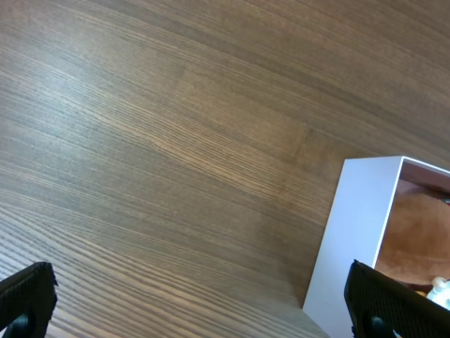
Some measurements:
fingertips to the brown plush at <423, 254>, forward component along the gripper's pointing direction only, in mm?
About 158 millimetres.
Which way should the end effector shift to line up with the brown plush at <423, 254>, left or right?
Right.
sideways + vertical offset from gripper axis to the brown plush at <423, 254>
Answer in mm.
Right by 217 millimetres; down by 133 millimetres.
